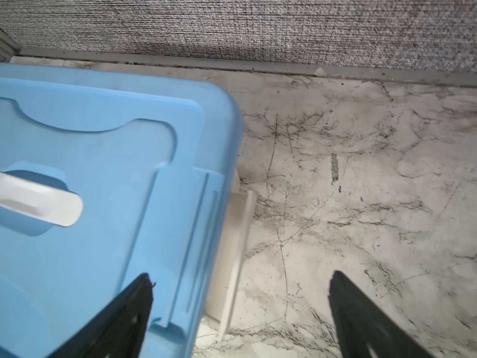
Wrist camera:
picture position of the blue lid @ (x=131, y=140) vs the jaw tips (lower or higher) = higher
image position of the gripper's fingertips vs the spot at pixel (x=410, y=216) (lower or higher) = lower
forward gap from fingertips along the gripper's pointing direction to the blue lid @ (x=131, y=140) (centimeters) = 9.5
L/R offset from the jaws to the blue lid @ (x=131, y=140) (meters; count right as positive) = -0.084
